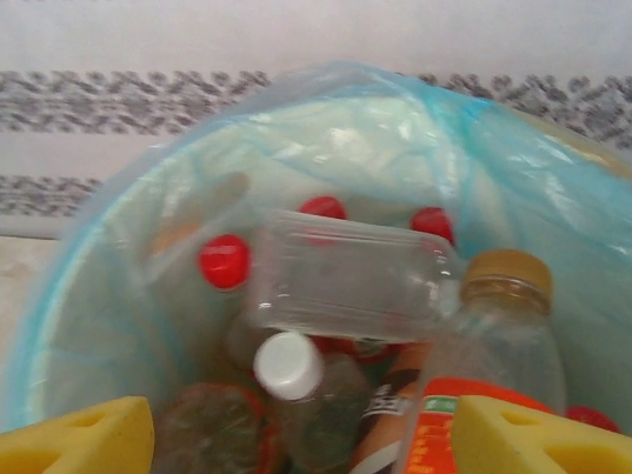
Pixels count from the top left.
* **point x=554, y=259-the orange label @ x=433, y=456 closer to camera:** orange label @ x=433, y=456
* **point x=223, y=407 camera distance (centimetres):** 25
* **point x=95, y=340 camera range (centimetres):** 19
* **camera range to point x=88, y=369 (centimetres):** 18
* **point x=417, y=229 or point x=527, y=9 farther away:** point x=527, y=9
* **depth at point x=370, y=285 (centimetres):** 24
